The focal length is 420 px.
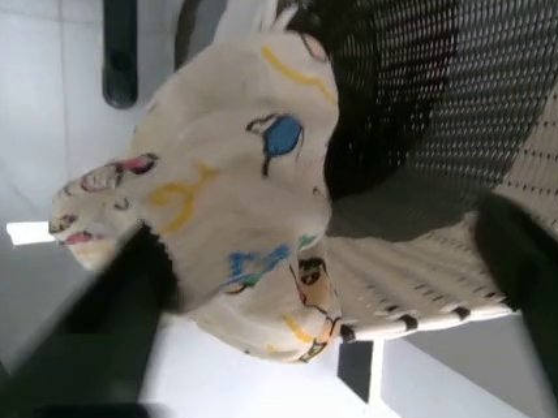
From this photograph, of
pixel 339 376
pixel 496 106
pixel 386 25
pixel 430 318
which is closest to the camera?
pixel 430 318

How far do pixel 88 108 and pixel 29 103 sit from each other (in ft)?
0.201

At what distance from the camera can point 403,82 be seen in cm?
58.4

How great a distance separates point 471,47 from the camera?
504mm

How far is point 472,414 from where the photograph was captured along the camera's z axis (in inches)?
19.15

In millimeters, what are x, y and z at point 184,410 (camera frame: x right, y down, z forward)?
(-144, 309, 647)

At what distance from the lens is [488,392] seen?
0.465 m

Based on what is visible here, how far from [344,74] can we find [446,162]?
226 mm

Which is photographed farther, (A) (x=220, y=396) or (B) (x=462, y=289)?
(A) (x=220, y=396)

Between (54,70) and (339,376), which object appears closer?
(54,70)

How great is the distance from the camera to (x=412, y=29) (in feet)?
1.839

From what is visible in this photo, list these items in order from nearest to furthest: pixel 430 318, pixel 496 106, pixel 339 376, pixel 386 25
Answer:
pixel 430 318, pixel 496 106, pixel 386 25, pixel 339 376

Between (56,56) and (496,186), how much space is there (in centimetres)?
50.2

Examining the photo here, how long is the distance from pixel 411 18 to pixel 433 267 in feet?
1.349

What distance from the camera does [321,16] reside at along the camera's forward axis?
1.914 feet

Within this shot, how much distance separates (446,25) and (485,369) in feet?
1.438

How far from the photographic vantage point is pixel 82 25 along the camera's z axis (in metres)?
0.505

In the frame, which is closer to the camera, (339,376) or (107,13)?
(107,13)

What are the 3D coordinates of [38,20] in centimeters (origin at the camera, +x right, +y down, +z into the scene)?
(-27.1, -21.3, 48.7)

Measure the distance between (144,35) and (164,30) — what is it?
2.7cm

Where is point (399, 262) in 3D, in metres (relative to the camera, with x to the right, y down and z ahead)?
(0.081, 0.036, 0.280)

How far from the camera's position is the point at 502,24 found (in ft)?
1.546

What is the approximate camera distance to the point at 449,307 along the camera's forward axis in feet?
0.702
